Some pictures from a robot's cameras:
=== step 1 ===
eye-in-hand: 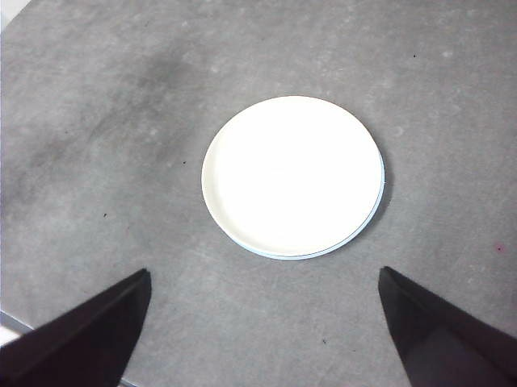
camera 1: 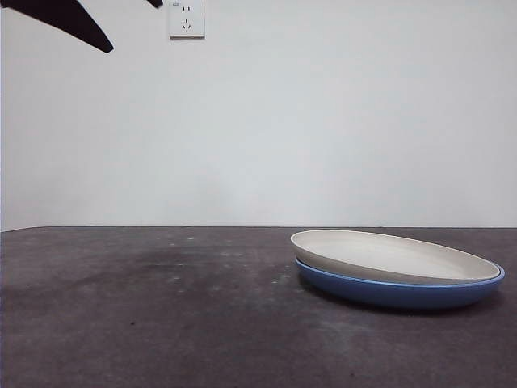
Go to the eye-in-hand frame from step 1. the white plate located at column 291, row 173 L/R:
right
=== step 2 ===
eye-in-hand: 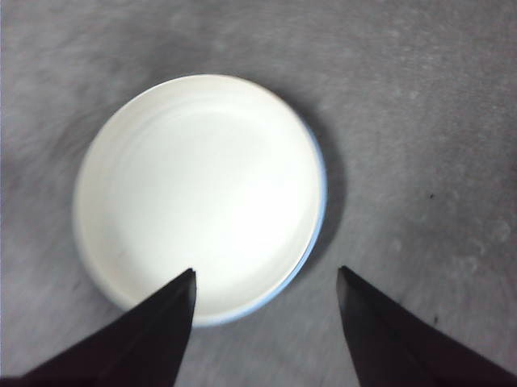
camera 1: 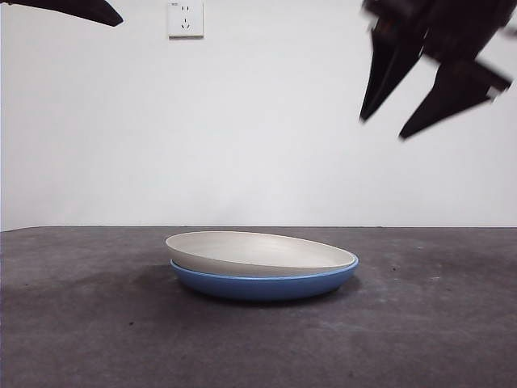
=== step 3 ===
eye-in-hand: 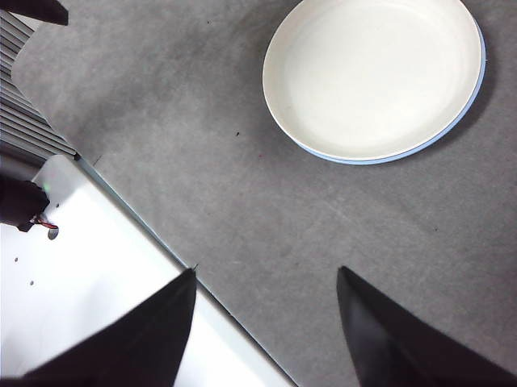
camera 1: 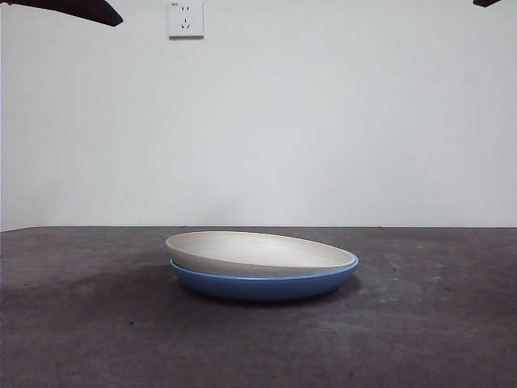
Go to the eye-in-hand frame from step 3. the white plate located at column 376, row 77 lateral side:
right
